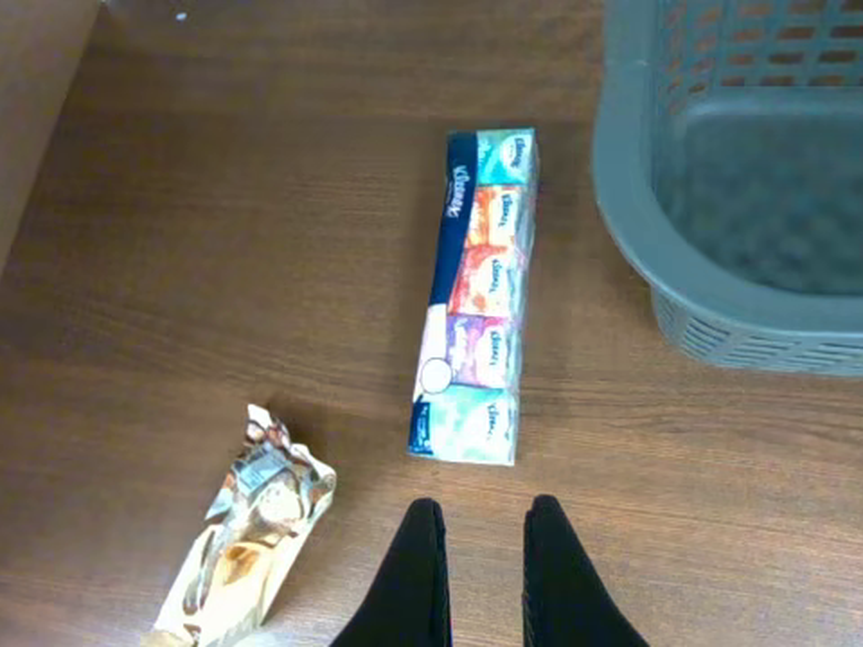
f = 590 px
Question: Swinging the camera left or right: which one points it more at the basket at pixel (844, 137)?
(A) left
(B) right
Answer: (B) right

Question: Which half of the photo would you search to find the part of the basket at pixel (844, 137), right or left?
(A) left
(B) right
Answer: (B) right

